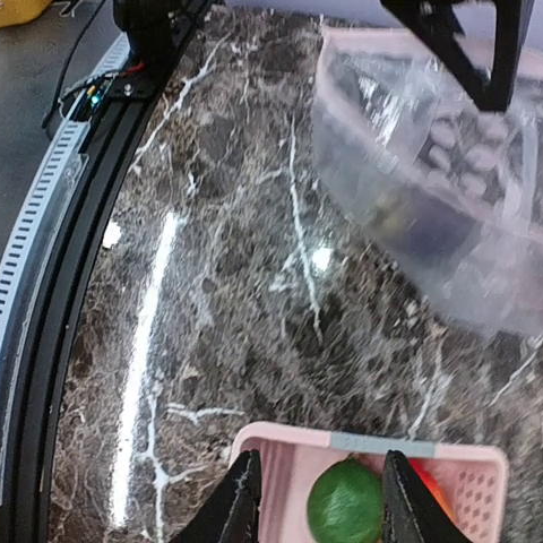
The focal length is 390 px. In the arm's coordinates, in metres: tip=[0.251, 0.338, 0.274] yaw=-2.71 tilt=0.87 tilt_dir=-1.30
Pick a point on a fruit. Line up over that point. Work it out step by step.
Fruit: pixel (345, 506)
Spot straight below the gripper: (278, 444)
Gap right in the picture ≈ 0.053 m
Gap up in the picture ≈ -0.051 m
Picture right, in the arm's axes = (cos(yaw), sin(yaw)) = (cos(-2.71), sin(-2.71)) = (-0.908, -0.418)
Picture up, in the arm's axes = (-sin(yaw), cos(yaw)) = (0.418, -0.908)
Move = gap right · picture right + gap up · picture up = 0.053 · (-0.908, -0.418) + (-0.051) · (0.418, -0.908) = (-0.069, 0.024) m
Goal = tip + move = (0.251, 0.338) + (-0.069, 0.024) = (0.182, 0.362) m
Length of the move = √((-0.069)² + 0.024²) = 0.073 m
Lined up before the move (within 0.02 m)? 0.073 ≥ 0.02, so no
